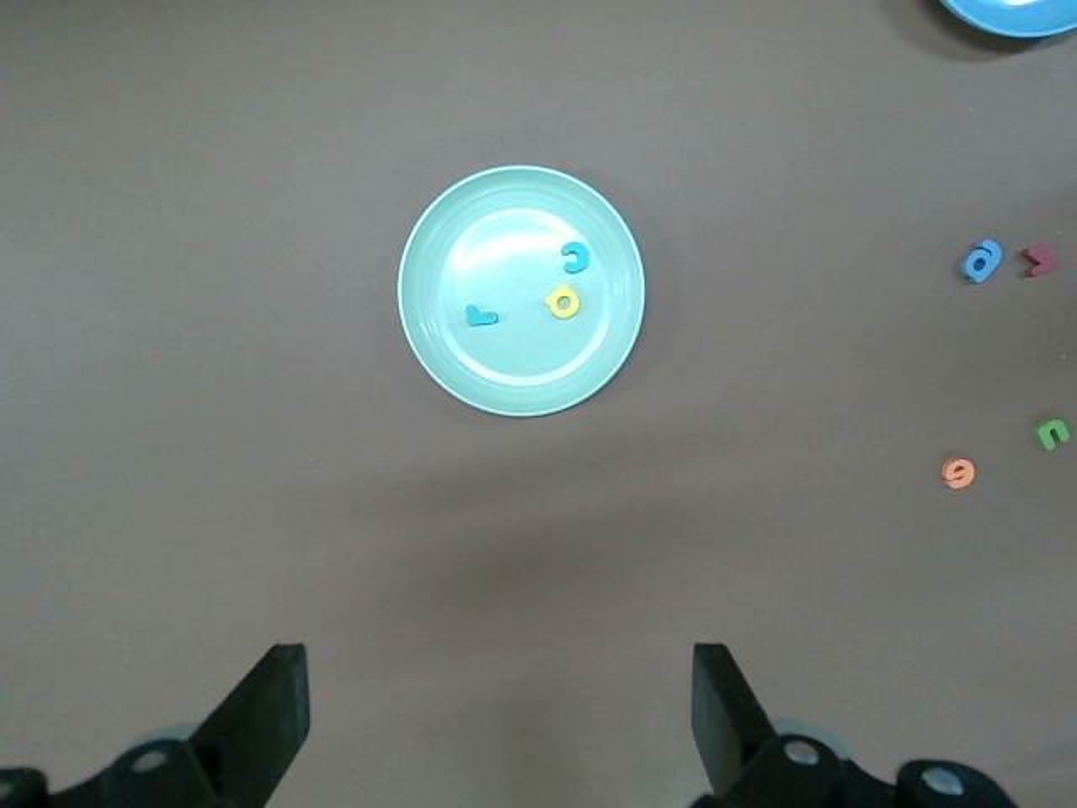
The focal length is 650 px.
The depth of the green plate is 53 centimeters.
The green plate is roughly 20 centimeters across.
